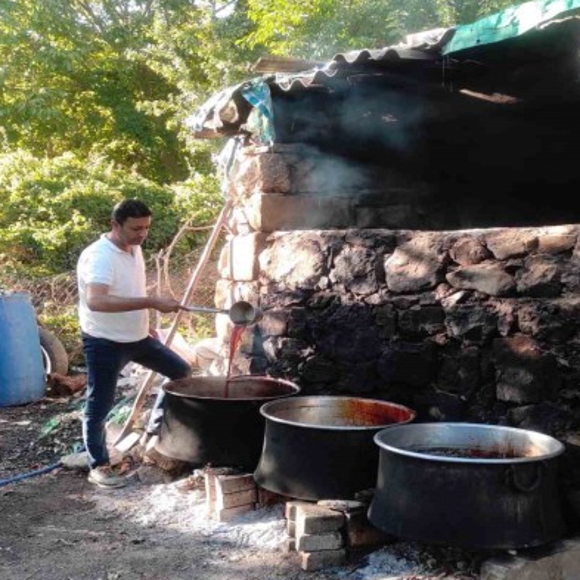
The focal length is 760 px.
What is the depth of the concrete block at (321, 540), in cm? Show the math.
Edges: (294, 543), (343, 540)
True size ≈ 21.8 cm
Apparent size = √((343 − 294)² + (543 − 540)²) = 49 px
Distance from the camera = focal length × true size / apparent size = 760 × 21.8 / 49 = 338.1 cm
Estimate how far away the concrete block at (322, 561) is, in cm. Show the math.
Edges: (299, 562), (346, 558)
True size ≈ 20.9 cm
Apparent size = √((346 − 299)² + (562 − 558)²) = 47 px
Distance from the camera = focal length × true size / apparent size = 760 × 20.9 / 47 = 338.0 cm
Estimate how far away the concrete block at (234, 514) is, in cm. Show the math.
Edges: (213, 516), (254, 510)
True size ≈ 21.5 cm
Apparent size = √((254 − 213)² + (516 − 510)²) = 41 px
Distance from the camera = focal length × true size / apparent size = 760 × 21.5 / 41 = 398.5 cm
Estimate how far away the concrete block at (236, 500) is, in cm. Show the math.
Edges: (215, 503), (256, 496)
True size ≈ 22.1 cm
Apparent size = √((256 − 215)² + (503 − 496)²) = 42 px
Distance from the camera = focal length × true size / apparent size = 760 × 22.1 / 42 = 399.9 cm
